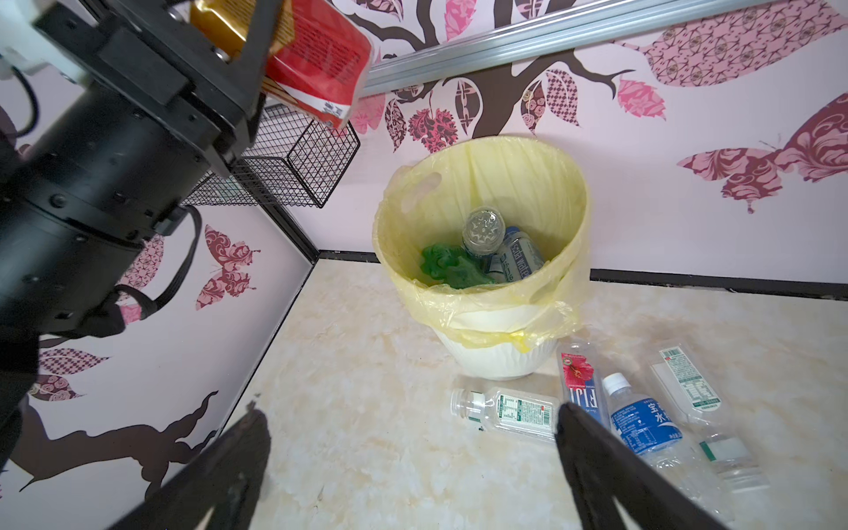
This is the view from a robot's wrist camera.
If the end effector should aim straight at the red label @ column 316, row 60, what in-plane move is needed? 53 mm left; 103 mm up
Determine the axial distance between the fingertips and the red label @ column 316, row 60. 143 mm
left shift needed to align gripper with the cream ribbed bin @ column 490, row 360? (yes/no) No
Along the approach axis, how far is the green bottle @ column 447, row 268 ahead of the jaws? 368 mm
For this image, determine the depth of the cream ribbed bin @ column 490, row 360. 442 mm
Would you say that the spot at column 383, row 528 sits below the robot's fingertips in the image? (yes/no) Yes
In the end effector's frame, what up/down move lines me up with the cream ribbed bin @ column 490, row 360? 246 mm down
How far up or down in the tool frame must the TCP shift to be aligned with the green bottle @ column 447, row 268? 158 mm down
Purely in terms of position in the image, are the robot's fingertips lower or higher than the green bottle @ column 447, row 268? Lower
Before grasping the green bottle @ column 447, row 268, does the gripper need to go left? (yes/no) No
